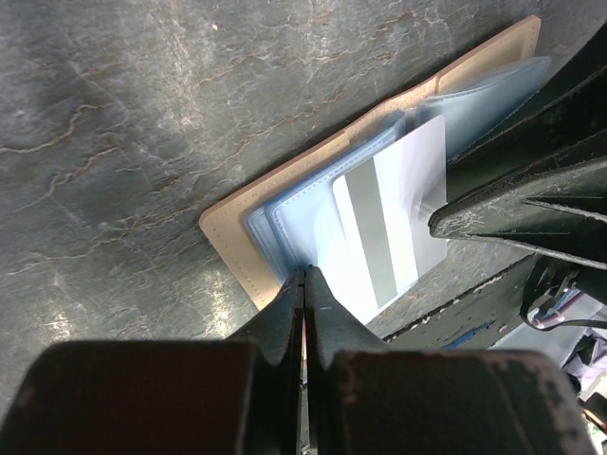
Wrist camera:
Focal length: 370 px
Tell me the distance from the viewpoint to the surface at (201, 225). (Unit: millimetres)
118mm
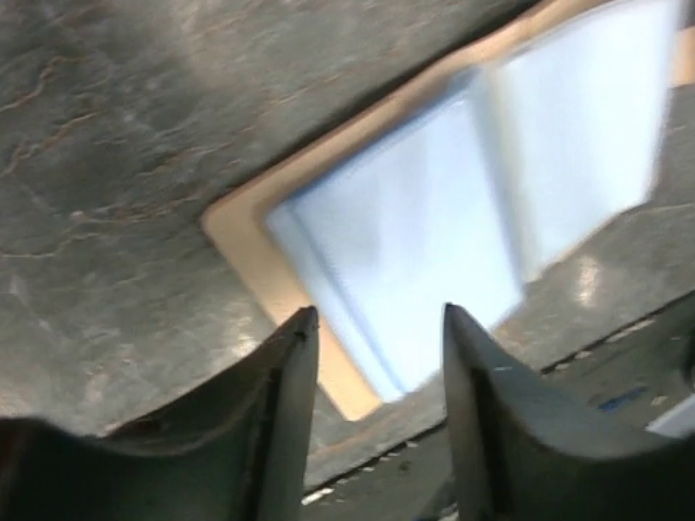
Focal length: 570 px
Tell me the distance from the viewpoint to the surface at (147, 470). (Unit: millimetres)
47mm
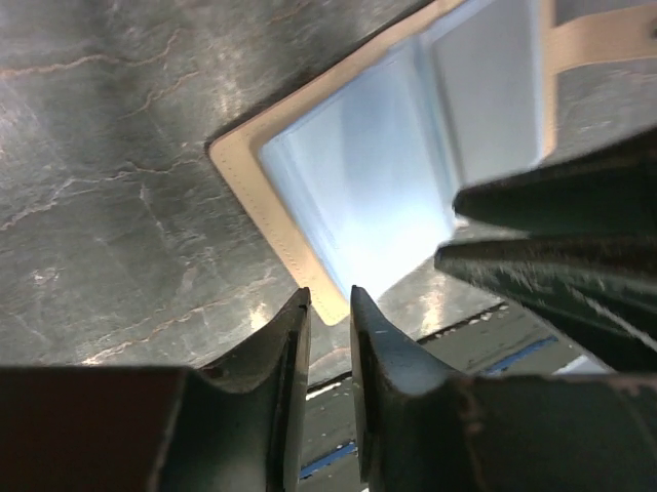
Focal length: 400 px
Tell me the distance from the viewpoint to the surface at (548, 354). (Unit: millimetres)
340mm
